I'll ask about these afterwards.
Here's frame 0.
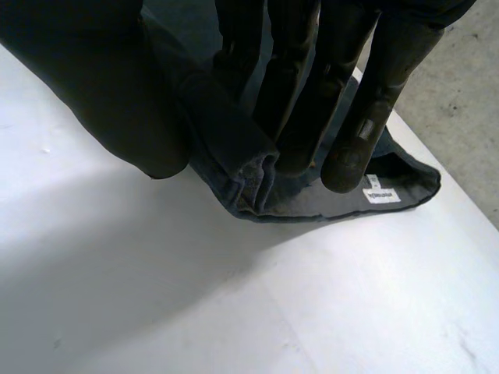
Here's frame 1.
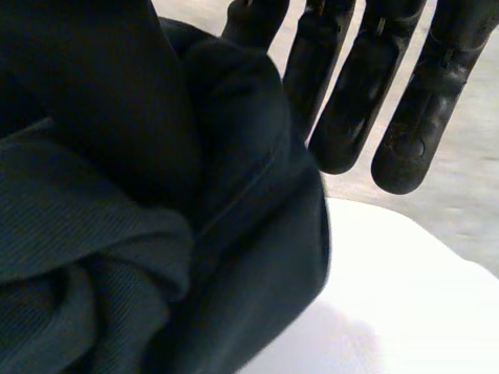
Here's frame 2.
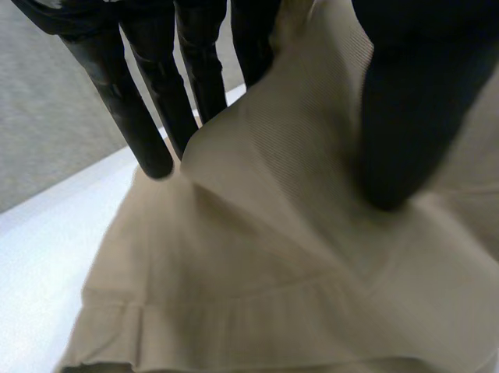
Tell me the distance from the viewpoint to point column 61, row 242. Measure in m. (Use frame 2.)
0.326 metres
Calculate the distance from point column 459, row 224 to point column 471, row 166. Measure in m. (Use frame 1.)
0.074 metres
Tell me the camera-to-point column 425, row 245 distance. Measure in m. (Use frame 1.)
0.358 metres
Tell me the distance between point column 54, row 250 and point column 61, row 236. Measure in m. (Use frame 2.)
0.030 metres
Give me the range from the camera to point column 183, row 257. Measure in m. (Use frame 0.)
0.161 metres
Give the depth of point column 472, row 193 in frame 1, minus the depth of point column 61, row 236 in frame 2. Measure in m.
0.150 metres
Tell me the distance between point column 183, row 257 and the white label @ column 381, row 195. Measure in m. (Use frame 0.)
0.239 metres
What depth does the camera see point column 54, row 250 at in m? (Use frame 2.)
0.315 metres
